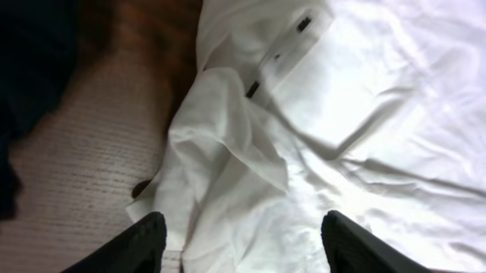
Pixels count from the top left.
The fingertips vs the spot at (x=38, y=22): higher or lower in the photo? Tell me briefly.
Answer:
In the photo, the fingertips appear lower than the spot at (x=38, y=22).
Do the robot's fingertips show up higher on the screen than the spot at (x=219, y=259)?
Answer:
Yes.
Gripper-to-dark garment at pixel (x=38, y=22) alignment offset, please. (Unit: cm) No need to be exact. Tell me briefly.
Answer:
Adjust 7 centimeters left and 7 centimeters up.
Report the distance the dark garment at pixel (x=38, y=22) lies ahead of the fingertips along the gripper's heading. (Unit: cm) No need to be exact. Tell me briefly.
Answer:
I'd say 2 centimeters.
